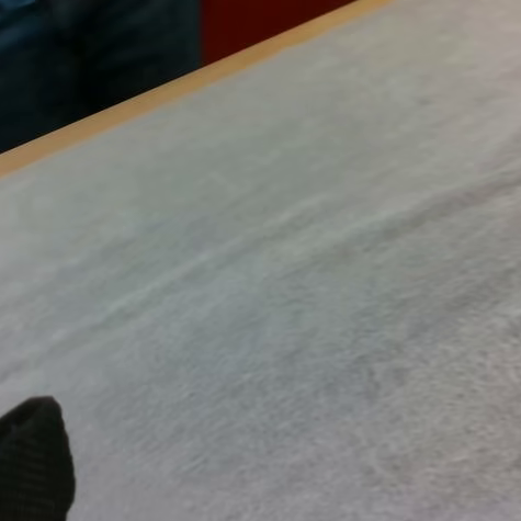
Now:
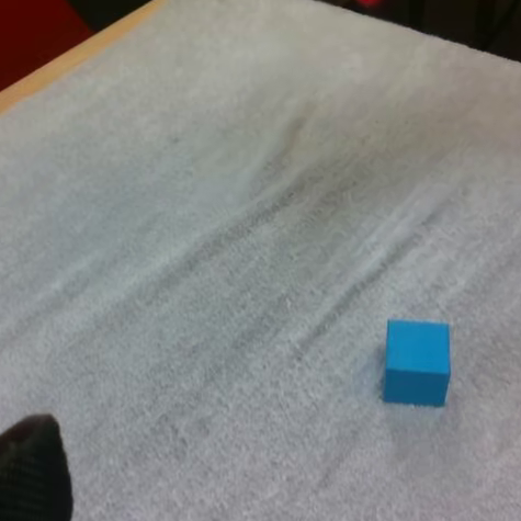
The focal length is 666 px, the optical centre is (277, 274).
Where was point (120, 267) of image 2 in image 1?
[346, 211]
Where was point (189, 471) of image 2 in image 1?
[377, 414]
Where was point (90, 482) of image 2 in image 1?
[282, 398]
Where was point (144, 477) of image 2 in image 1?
[332, 408]
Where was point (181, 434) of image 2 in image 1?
[376, 378]
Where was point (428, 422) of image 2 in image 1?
out of view
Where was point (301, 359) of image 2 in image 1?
[517, 336]
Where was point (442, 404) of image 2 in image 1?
out of view
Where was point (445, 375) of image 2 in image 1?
out of view
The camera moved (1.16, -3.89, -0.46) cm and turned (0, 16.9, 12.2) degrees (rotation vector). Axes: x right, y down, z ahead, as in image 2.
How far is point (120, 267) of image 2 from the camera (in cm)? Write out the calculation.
In image 1: (346, 211)
Lens distortion: small
Corrected for the turn = (346, 211) rotated by (0, -16.9, -12.2) degrees = (134, 218)
Parallax in y = 218 - 267 = -49 px
Pixels from centre = 218 - 274 = -56 px
Depth = (focal length * move down - pixels from centre * move ahead) / parallax = (666 * (-3.89) - (-56) * (-0.46)) / (-49) = (-2590.74 - 25.76) / (-49) = -2616.5 / (-49) = 53.4 cm
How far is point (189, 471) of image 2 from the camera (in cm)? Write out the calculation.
In image 1: (377, 414)
Lens distortion: small
Corrected for the turn = (377, 414) rotated by (0, -16.9, -12.2) degrees = (208, 410)
Parallax in y = 410 - 471 = -61 px
Pixels from centre = 410 - 274 = 136 px
Depth = (focal length * move down - pixels from centre * move ahead) / parallax = (666 * (-3.89) - 136 * (-0.46)) / (-61) = (-2590.74 - (-62.56)) / (-61) = -2528.18 / (-61) = 41.4 cm
